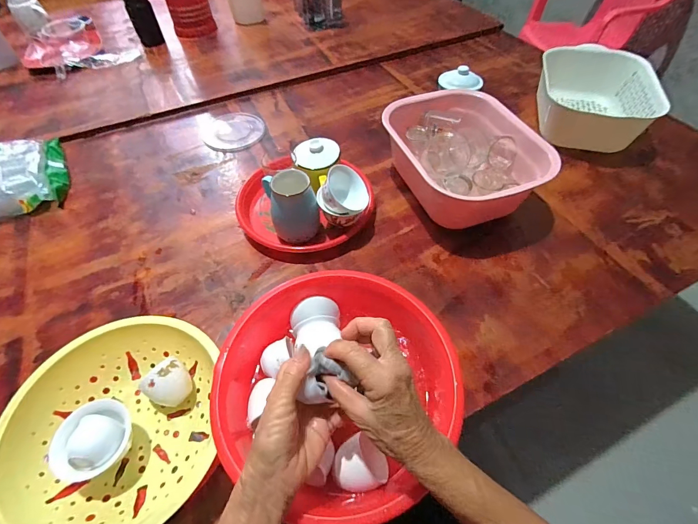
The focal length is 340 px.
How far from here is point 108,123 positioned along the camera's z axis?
839mm

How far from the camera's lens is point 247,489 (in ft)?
0.903

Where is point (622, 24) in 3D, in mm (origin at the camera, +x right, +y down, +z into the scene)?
(970, -841, 1259)

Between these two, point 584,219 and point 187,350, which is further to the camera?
point 584,219

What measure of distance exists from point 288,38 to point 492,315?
1.026 metres

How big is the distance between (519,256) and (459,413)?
33.3 centimetres

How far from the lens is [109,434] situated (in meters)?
0.382

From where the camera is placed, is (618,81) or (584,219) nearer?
(584,219)

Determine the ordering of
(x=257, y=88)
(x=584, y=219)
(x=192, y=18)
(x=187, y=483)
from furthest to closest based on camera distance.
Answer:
(x=192, y=18)
(x=257, y=88)
(x=584, y=219)
(x=187, y=483)

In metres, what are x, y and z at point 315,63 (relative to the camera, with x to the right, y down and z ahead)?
(-0.094, -0.559, 0.978)

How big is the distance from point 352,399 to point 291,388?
0.181ft

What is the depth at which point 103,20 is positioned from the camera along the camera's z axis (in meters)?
1.266

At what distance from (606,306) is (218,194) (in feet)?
2.325

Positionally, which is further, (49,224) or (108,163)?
(108,163)

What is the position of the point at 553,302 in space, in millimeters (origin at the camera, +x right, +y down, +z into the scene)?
(314, 63, 536)

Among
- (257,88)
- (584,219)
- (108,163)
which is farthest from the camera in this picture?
(257,88)

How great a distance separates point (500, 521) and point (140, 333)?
18.37 inches

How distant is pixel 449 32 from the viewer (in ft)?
3.545

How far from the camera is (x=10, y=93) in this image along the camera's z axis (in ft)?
2.833

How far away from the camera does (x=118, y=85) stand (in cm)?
92.8

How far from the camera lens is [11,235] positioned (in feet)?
2.073

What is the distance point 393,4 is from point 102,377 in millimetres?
1363

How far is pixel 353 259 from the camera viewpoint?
594mm
